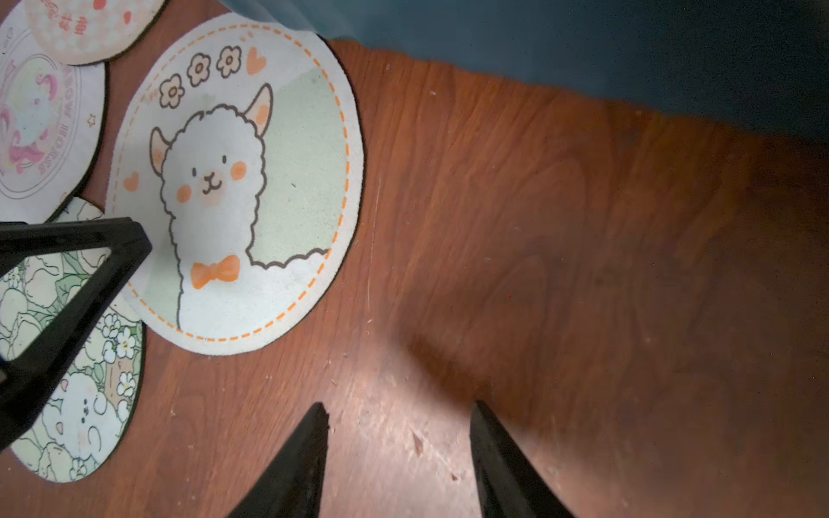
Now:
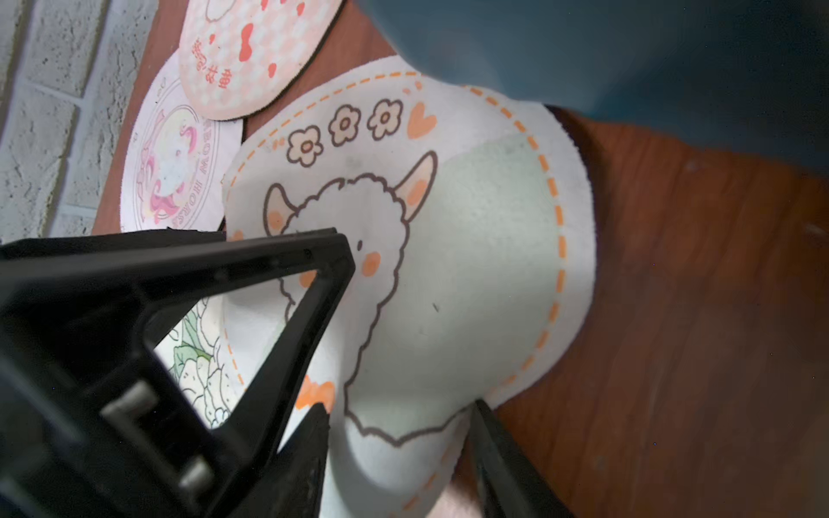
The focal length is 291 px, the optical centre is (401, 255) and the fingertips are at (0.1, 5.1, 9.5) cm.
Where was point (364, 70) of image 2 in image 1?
[209, 24]
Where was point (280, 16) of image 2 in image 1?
out of view
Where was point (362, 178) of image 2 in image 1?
[217, 108]
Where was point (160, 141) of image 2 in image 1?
[14, 92]
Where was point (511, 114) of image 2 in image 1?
[310, 53]
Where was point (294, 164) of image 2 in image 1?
[165, 108]
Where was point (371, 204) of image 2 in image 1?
[227, 127]
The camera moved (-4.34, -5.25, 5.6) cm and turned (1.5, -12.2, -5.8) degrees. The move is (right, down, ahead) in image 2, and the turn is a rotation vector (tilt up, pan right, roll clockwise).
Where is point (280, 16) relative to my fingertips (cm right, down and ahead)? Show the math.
In image 1: out of view, so can't triangulate
Depth by eye ≈ 15.6 cm
Right of the camera ≈ -6.5 cm
Down from the camera ≈ -12.0 cm
Offset = (right, down, depth) - fingertips = (-6.5, -12.0, 15.6) - (0.1, 5.1, 9.5) = (-6.6, -17.1, 6.1) cm
Would closing now pinch that exact spot? no
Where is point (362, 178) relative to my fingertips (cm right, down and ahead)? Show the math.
In image 1: (217, 108)
Lens distortion: small, but non-square pixels can throw off triangulation
Depth by eye ≈ 12.1 cm
Right of the camera ≈ -1.6 cm
Down from the camera ≈ -3.0 cm
Offset = (right, down, depth) - fingertips = (-1.6, -3.0, 12.1) - (0.1, 5.1, 9.5) = (-1.7, -8.1, 2.6) cm
Would closing now pinch that exact spot? no
